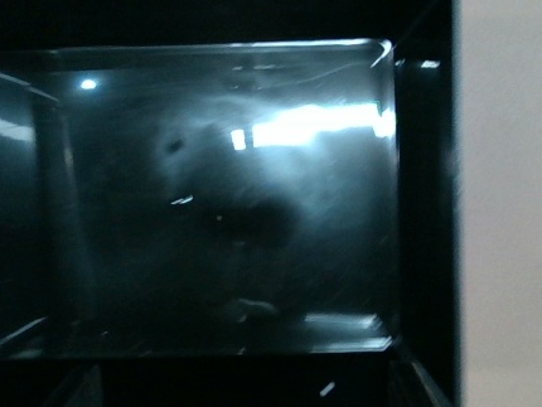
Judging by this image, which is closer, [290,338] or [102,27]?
[102,27]

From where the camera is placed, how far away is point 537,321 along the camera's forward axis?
345 mm

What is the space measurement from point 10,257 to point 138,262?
0.092 meters

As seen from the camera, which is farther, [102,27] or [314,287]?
[314,287]

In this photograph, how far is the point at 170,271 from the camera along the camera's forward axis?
349 mm

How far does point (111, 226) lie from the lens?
347 mm

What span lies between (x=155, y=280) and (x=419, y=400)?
0.256 m

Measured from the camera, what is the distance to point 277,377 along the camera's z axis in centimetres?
32.5

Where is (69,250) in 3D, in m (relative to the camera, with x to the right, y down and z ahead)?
(-0.143, 0.033, 0.349)

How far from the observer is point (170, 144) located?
342mm

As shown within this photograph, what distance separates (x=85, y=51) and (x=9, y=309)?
19.3cm

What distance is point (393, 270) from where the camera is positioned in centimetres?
34.5

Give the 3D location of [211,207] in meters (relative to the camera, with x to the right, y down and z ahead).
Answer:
(-0.042, 0.003, 0.345)

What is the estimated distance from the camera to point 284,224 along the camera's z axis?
345mm

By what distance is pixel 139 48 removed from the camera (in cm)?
33.8

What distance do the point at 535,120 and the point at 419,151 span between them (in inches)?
3.96

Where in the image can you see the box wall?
(426, 206)
